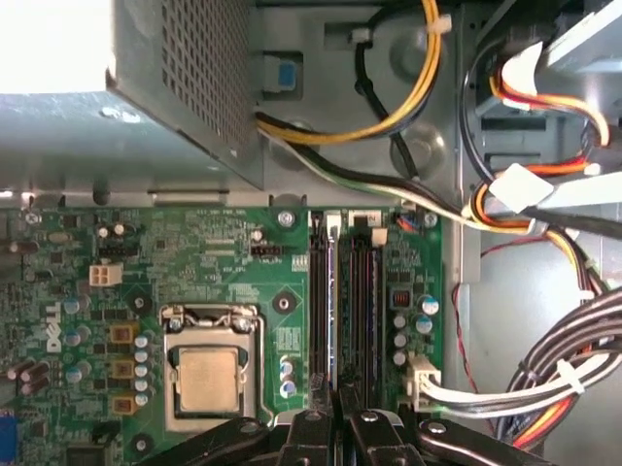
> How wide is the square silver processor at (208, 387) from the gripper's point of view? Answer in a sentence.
It measures about 3.0 cm.
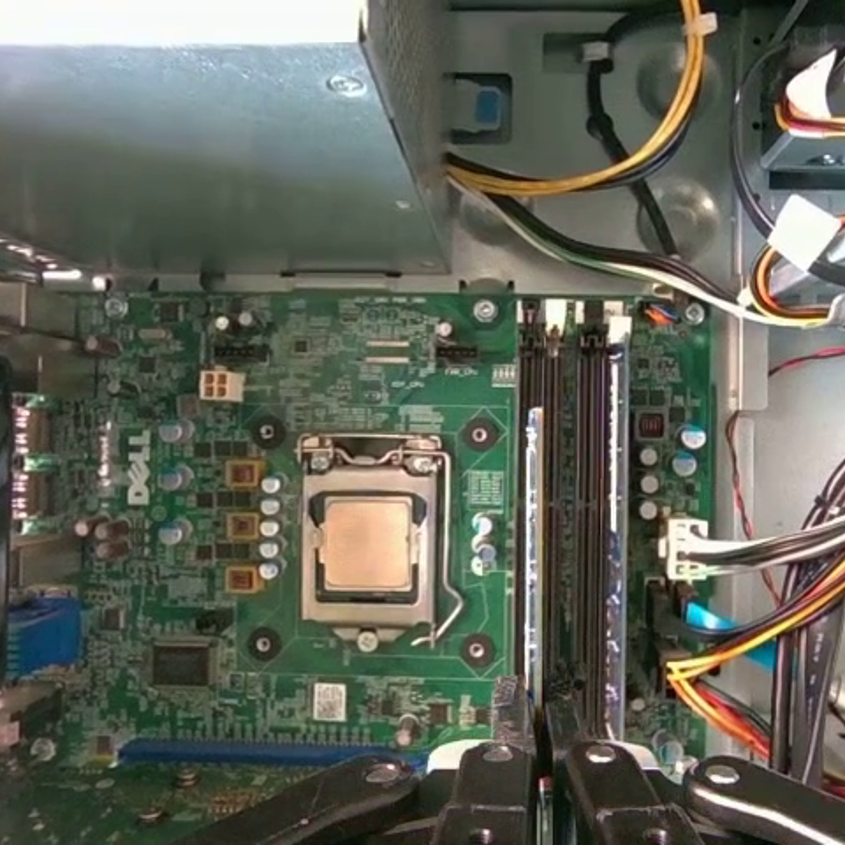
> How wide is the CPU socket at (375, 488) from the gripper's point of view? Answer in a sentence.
It measures about 5.0 cm.
